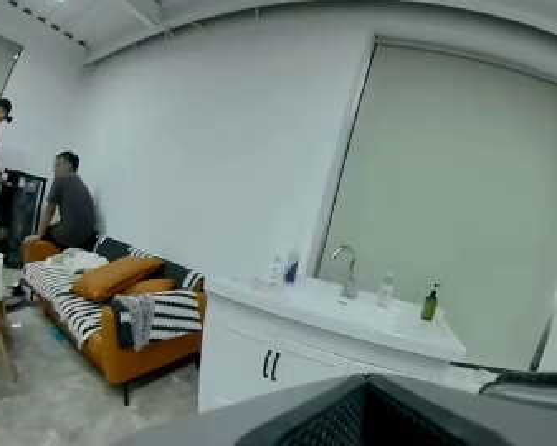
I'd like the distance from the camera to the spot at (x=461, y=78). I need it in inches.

50.5 in

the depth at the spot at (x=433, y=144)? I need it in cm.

131.6 cm

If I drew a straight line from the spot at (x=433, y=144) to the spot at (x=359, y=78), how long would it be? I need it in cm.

66.8 cm

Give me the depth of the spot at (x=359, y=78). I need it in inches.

59.8 in

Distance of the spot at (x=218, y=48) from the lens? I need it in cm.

204.8 cm

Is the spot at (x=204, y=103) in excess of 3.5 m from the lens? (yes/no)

No

